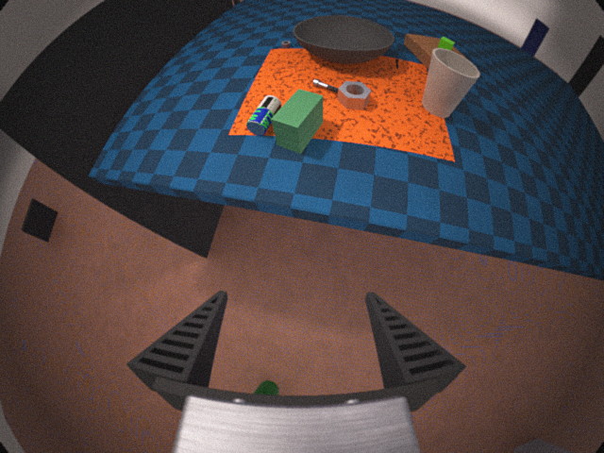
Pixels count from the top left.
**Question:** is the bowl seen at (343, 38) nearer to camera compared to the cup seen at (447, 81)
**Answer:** no

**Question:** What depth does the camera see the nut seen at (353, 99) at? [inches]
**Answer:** 10 in

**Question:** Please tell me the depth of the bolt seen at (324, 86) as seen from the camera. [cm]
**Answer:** 28 cm

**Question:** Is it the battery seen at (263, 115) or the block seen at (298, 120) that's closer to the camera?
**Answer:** the block

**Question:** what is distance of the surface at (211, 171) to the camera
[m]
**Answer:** 0.25 m

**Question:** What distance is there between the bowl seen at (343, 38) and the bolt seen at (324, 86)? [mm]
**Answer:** 179 mm

